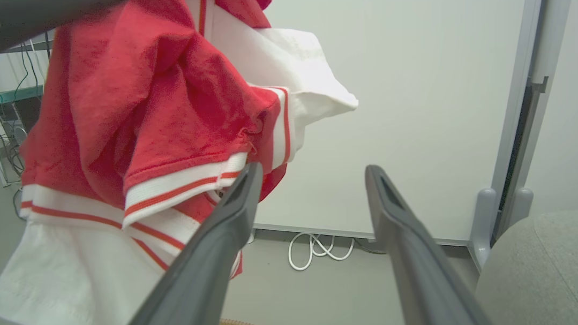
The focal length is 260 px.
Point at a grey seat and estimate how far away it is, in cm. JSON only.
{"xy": [568, 293], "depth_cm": 26.1}
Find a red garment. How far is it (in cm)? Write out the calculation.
Pixel: (157, 119)
Opposite edges: (40, 117), (277, 117)
Apparent span = 277 - 40 = 237 px
True span ≈ 11.8 cm
Distance from the camera = focal length × true span / apparent span = 260 × 11.8 / 237 = 12.9 cm
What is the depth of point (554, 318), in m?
0.26
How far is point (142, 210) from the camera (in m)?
0.11
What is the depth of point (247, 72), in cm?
15.6
